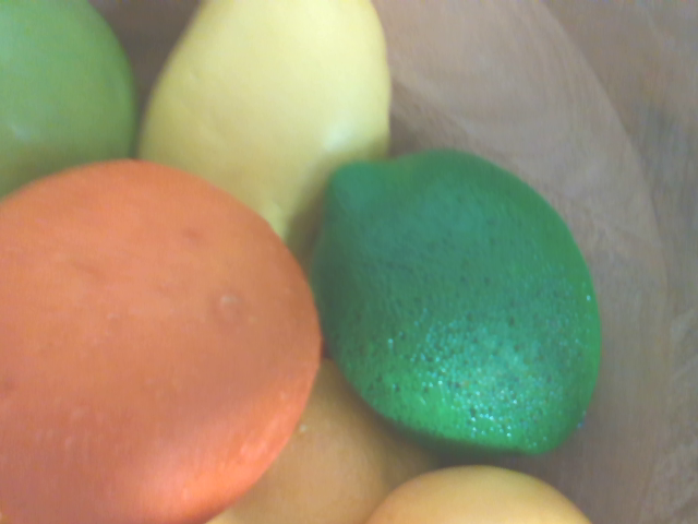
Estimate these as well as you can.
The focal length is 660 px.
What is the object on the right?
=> It's a shiny, dark green lime, possibly an artificial one.
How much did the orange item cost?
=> The photo can't show what it cost.
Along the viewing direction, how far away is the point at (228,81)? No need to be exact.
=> 0.14 m.
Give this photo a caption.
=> Colorful fruit in a wooden bowl
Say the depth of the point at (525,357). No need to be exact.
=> 0.13 m.
